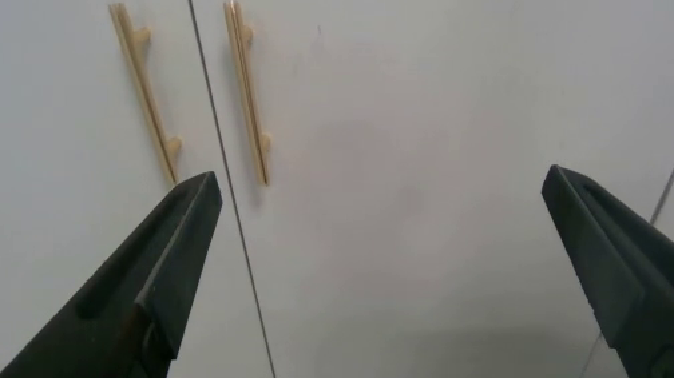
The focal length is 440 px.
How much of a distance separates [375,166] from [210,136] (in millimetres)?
146

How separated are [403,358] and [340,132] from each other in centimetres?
33.1

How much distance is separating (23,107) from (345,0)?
28.9 cm

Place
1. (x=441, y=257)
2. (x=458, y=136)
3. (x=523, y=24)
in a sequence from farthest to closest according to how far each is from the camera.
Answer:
(x=441, y=257) > (x=458, y=136) > (x=523, y=24)

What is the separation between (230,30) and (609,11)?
0.270 metres

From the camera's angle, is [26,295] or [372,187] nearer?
[372,187]

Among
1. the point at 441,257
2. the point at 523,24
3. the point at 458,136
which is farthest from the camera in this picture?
the point at 441,257

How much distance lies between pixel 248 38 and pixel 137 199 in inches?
8.03

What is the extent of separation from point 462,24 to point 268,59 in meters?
0.147

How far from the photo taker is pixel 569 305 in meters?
0.471

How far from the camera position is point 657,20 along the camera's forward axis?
0.300 meters

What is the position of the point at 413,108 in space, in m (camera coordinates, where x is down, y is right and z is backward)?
(-0.065, 0.063, -0.352)

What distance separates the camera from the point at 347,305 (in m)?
0.494

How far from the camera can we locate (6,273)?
500mm

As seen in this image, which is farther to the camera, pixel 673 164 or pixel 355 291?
pixel 355 291

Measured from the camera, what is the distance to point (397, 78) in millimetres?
338

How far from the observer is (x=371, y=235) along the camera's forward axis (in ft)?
1.419

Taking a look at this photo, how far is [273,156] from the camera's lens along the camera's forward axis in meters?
0.387

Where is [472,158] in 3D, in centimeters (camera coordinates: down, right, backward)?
(-2.7, 11.9, -37.4)

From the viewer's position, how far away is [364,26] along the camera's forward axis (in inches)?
12.50

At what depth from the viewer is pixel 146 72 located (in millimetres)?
350

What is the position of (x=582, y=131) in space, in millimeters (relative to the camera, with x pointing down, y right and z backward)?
(-48, 205, -352)
